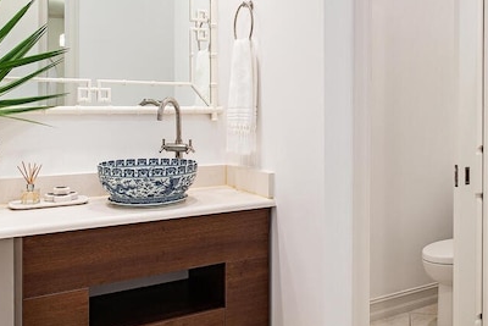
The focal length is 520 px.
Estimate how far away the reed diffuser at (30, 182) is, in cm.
193.1
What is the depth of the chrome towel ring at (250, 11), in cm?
220.4
